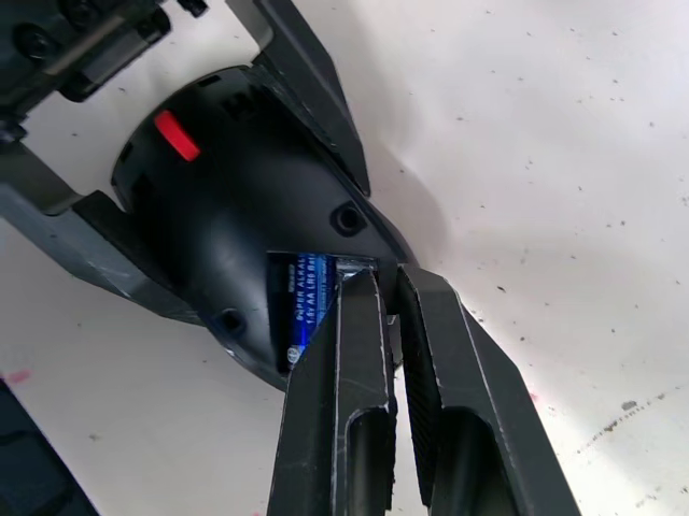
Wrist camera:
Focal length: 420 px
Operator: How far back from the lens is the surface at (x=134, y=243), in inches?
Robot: Maybe 4.8 in.
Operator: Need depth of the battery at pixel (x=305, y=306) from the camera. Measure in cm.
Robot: Maybe 12.3 cm.
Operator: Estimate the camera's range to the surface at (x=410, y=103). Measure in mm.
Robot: It's about 142 mm away.
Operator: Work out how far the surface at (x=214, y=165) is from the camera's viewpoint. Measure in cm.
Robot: Around 12.3 cm.
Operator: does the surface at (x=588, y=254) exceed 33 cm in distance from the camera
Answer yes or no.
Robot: no
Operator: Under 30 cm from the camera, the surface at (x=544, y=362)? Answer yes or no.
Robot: yes
